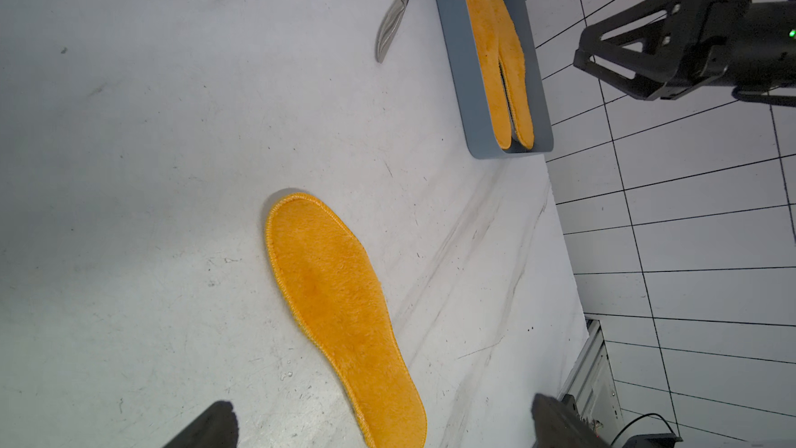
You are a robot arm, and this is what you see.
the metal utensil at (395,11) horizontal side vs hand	Right.
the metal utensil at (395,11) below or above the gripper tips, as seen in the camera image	Above.
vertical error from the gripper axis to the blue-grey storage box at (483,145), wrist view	1.3 cm up.
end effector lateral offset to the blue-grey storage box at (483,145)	13.6 cm right.
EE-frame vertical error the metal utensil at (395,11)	14.4 cm up.
